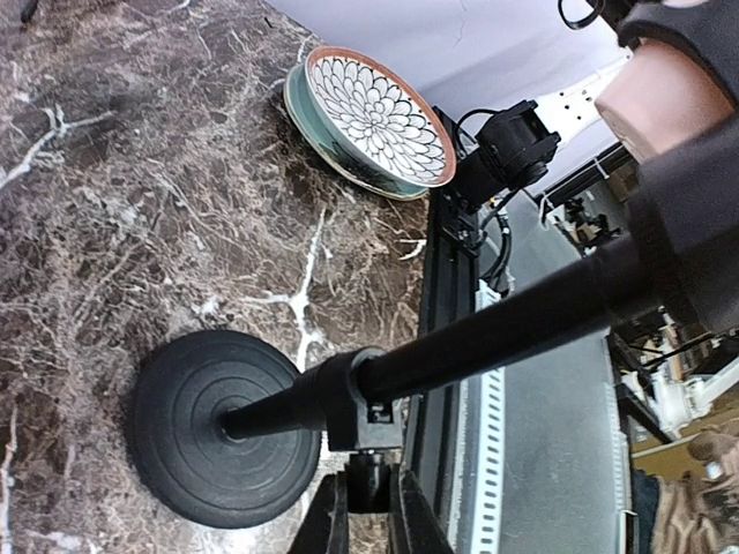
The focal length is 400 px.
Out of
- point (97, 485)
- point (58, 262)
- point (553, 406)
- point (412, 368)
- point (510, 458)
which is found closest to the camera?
point (412, 368)

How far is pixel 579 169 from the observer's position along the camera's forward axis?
66.3 cm

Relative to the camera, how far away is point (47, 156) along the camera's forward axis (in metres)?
0.197

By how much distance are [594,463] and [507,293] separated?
28.2 cm

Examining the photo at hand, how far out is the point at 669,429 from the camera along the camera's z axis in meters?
0.692

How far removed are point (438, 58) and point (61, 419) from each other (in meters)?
0.657

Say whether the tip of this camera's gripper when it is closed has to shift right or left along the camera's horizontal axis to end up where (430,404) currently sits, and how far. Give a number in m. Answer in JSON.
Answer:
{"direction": "right", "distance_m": 0.055}

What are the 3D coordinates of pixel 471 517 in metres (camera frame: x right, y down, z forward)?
(0.093, 0.199, 0.280)

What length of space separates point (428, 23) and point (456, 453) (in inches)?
23.05

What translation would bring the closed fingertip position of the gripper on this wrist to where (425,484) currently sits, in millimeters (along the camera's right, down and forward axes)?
(47, 103, 180)

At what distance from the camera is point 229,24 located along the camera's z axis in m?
0.381

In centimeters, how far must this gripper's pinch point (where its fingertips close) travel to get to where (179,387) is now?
13.4

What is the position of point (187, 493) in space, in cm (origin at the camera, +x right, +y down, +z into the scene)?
(-8.6, 10.8, 16.6)

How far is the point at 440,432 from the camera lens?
30.5cm

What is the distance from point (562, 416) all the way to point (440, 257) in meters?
0.267

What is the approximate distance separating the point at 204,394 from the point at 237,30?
40.4 centimetres

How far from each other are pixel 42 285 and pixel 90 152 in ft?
0.338

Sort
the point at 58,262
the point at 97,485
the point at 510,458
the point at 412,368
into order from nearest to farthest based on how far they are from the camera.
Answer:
the point at 412,368 < the point at 97,485 < the point at 58,262 < the point at 510,458

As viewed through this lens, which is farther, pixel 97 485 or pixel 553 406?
pixel 553 406

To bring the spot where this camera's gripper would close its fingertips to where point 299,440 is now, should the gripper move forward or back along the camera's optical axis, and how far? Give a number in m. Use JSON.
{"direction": "forward", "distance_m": 0.120}

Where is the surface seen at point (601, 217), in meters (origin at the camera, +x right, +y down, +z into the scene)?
(2.624, -0.664, 3.741)

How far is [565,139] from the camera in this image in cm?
38.2

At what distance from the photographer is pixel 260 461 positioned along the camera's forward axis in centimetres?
19.5

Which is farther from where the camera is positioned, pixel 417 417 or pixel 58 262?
pixel 417 417

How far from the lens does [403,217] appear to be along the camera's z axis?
410 mm

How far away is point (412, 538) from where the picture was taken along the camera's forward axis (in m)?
0.061
